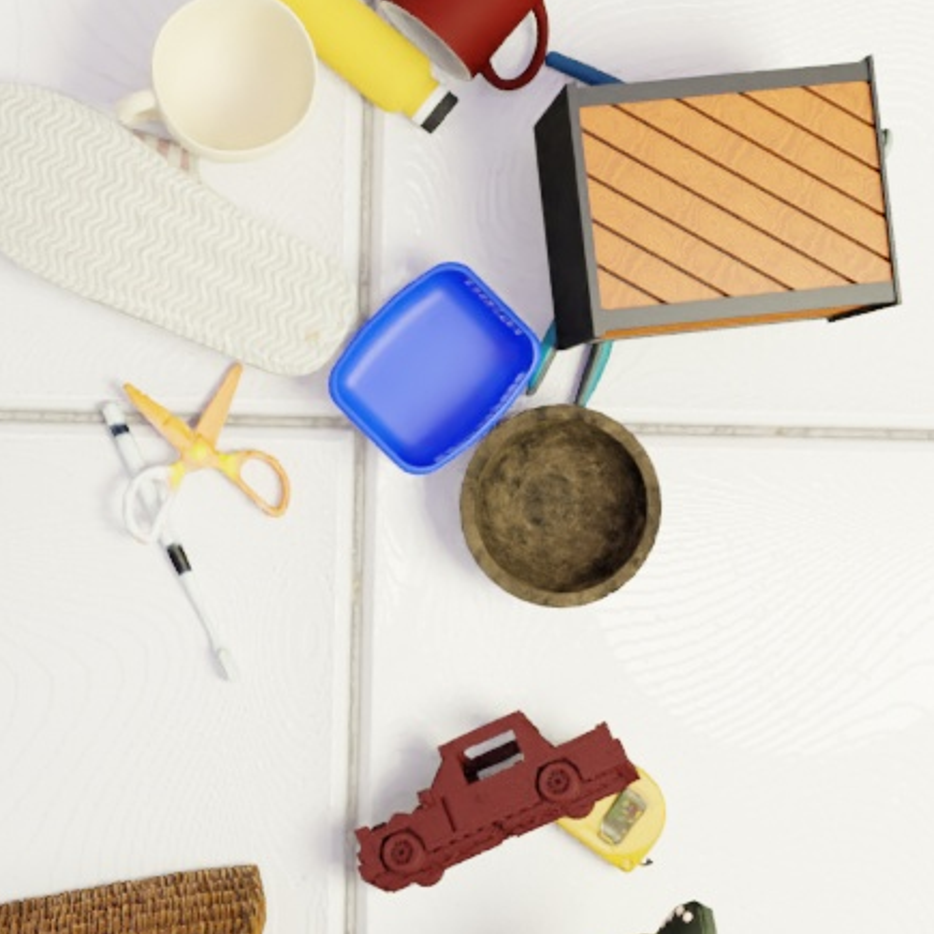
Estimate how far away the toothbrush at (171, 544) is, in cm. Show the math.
Opposite edges: (118, 402), (221, 680)
True size across the view ≈ 18.0 cm
Size in pixels = √((221 - 118)² + (680 - 402)²) = 296 px
Focal length ≈ 1970 px
Distance = focal length × true size / size in pixels = 1970 × 18.0 / 296 = 119.8 cm
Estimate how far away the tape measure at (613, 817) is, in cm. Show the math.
Opposite edges: (574, 840), (660, 787)
True size across the view ≈ 6.2 cm
Size in pixels = √((660 - 574)² + (840 - 787)²) = 101 px
Distance = focal length × true size / size in pixels = 1970 × 6.2 / 101 = 120.9 cm
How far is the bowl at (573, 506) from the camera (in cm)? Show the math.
Opposite edges: (459, 506), (662, 506)
True size across the view ≈ 12.3 cm
Size in pixels = 662 - 459 = 203 px
Distance = focal length × true size / size in pixels = 1970 × 12.3 / 203 = 119.4 cm
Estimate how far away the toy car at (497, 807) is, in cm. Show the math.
Opposite edges: (357, 866), (623, 746)
True size across the view ≈ 17.4 cm
Size in pixels = √((623 - 357)² + (866 - 746)²) = 292 px
Distance = focal length × true size / size in pixels = 1970 × 17.4 / 292 = 117.4 cm
